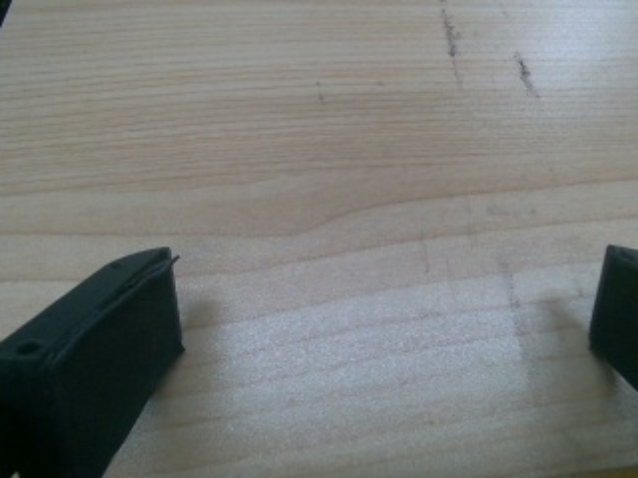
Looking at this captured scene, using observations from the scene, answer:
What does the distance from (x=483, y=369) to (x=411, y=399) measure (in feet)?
0.058

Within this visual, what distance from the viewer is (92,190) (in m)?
0.122

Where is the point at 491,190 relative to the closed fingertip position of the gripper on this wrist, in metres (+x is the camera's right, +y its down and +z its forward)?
(0.032, -0.021, 0.003)

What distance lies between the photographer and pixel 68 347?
0.058 m

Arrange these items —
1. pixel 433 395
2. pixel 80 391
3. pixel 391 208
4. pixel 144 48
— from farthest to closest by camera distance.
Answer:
1. pixel 144 48
2. pixel 391 208
3. pixel 433 395
4. pixel 80 391

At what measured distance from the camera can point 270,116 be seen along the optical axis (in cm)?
13.1

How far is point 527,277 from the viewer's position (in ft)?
0.343

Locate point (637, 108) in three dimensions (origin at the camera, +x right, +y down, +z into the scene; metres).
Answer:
(0.097, -0.040, 0.126)

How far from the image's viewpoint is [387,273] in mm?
107

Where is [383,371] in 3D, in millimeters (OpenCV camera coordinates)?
(15, 30, 97)

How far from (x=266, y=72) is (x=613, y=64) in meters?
0.112

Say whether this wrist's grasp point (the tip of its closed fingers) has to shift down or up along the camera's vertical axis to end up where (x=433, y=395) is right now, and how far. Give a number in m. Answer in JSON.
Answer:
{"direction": "down", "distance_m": 0.027}

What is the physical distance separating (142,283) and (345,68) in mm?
97

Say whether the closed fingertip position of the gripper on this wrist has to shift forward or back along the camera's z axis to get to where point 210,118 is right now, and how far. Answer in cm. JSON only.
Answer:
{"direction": "forward", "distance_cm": 1.9}

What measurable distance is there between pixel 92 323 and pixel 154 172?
70mm

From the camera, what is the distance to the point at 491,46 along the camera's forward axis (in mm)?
139

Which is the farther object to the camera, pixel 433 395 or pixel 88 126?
pixel 88 126

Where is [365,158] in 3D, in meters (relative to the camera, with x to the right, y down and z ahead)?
(0.013, -0.023, 0.123)

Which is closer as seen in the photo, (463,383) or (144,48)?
(463,383)

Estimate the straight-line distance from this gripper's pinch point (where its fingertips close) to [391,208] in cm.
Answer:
1.7

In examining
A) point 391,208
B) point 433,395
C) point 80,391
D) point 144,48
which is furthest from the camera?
point 144,48

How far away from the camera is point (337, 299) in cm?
10.5

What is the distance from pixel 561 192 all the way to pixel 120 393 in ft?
0.373

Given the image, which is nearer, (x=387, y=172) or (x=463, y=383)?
(x=463, y=383)

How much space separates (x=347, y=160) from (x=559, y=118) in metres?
0.065

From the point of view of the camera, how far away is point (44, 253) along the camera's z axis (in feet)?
0.376

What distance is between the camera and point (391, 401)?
9.4 centimetres
